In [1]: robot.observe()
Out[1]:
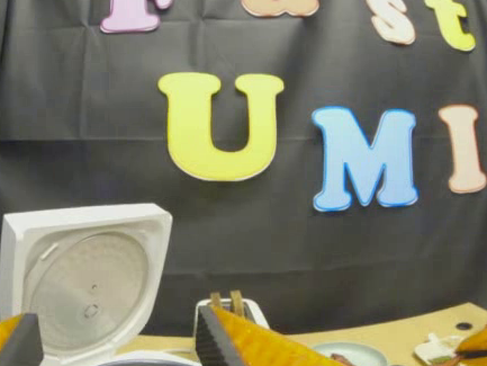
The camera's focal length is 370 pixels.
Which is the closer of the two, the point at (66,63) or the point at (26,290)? point at (26,290)
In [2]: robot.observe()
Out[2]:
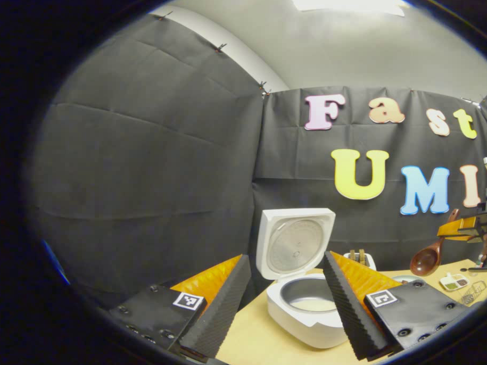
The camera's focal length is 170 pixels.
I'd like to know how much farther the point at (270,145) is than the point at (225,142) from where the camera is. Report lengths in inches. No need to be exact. 8
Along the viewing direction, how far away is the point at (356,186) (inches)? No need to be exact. 32
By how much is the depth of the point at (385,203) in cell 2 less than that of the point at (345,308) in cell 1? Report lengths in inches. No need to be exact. 13
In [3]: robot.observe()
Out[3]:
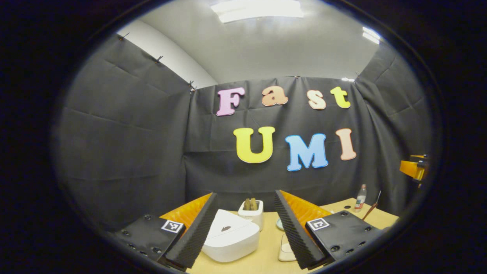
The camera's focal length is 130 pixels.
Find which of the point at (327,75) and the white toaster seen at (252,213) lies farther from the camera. point at (327,75)
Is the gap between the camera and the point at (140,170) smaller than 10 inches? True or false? false
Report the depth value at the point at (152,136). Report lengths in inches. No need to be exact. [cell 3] 26
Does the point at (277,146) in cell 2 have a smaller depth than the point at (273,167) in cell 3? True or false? false
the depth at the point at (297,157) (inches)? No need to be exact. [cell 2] 42
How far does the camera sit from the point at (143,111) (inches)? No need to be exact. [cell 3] 24
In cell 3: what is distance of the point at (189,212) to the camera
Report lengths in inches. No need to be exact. 4
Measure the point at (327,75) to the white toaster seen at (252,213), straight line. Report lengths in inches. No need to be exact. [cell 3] 128
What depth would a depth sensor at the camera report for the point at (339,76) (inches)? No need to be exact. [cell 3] 77
